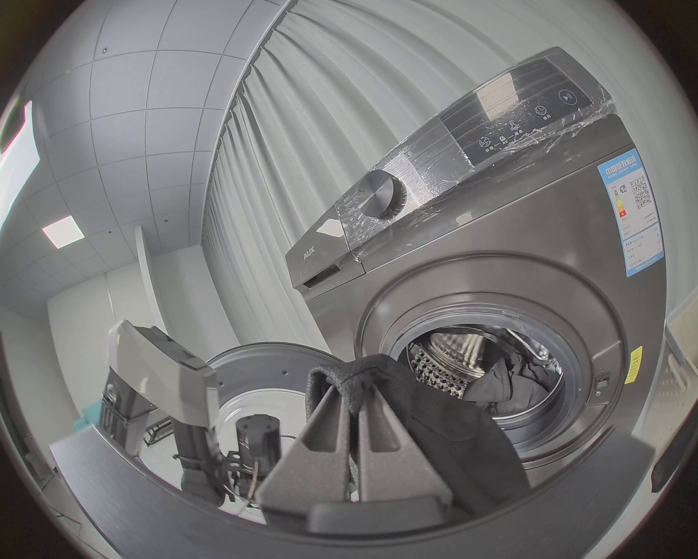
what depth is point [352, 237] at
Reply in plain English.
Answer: The depth is 27.6 cm.
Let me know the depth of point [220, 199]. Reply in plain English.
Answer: 213.5 cm.
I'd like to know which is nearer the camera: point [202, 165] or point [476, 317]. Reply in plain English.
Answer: Should be point [476, 317].
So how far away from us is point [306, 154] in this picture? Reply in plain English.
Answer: 96.0 cm from the camera.
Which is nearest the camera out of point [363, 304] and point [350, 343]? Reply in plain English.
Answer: Point [363, 304] is in front.
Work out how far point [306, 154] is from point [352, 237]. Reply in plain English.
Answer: That's roughly 98.5 cm.
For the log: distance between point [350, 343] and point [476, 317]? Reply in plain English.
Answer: Looks like 25.1 cm.
